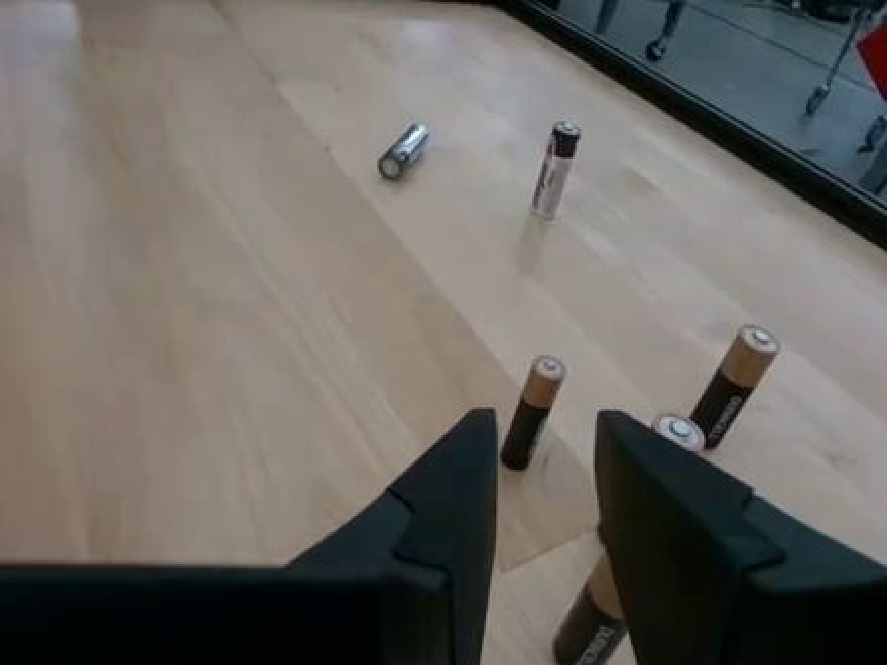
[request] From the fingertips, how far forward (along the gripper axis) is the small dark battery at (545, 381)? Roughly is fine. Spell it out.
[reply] seven centimetres
